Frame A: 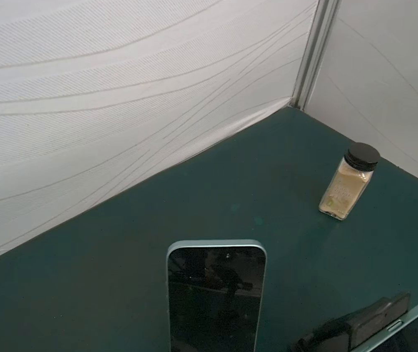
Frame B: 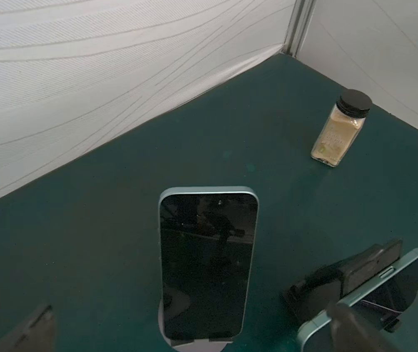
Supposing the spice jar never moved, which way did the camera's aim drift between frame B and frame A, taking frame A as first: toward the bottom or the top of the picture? the bottom
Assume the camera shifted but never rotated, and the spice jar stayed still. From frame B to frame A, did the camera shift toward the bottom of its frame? no
